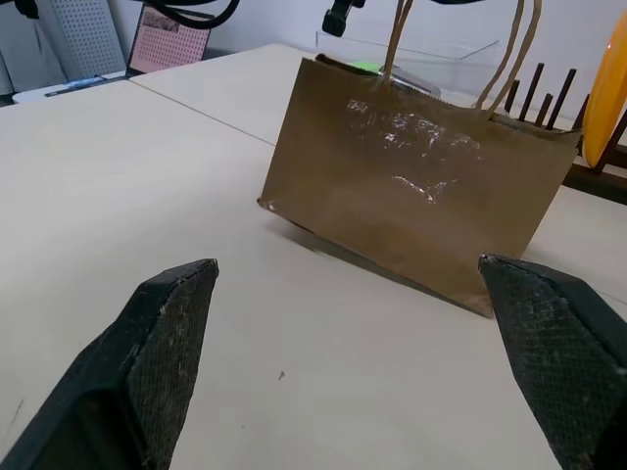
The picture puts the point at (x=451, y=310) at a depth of 0.274 m.
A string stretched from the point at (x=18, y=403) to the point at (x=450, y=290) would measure 0.277 m.
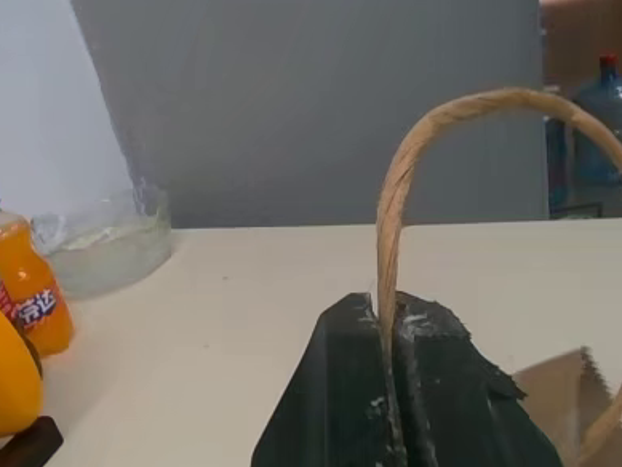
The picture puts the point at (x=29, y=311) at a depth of 0.513 m.
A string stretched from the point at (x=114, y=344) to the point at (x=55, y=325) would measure 0.052 m.
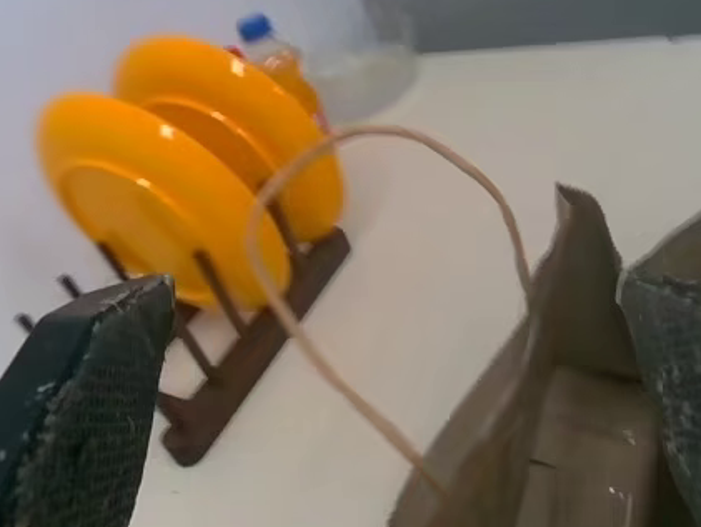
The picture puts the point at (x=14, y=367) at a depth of 0.070 m.
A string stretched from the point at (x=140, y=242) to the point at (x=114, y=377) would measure 0.373 m.
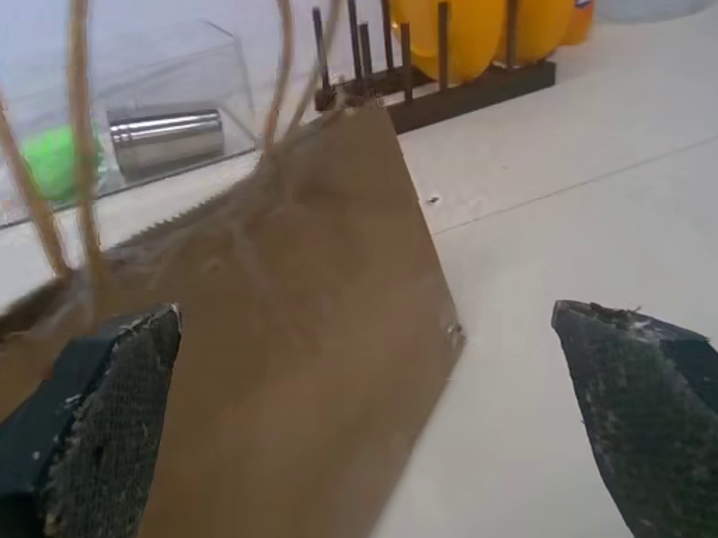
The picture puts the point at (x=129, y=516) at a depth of 0.075 m.
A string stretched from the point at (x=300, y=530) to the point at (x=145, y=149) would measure 0.372 m.
